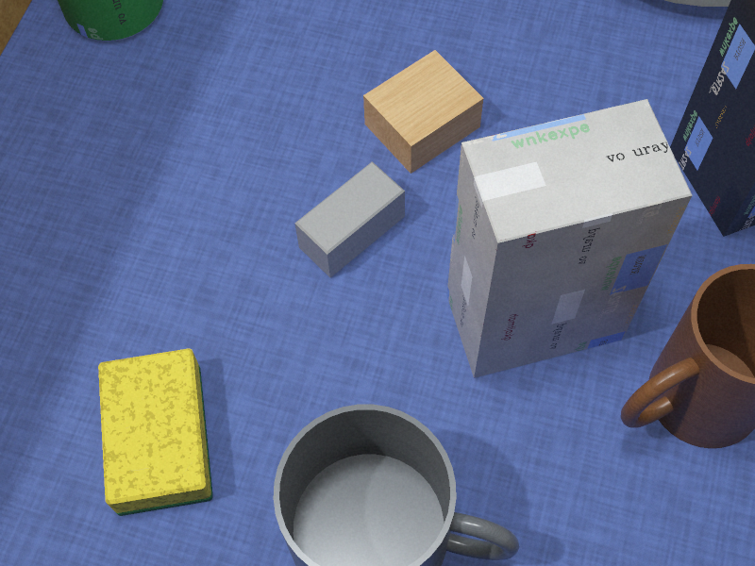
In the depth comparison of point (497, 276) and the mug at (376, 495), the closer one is point (497, 276).
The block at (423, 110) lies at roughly 69.1 cm from the camera.
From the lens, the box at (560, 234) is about 49.6 cm away.
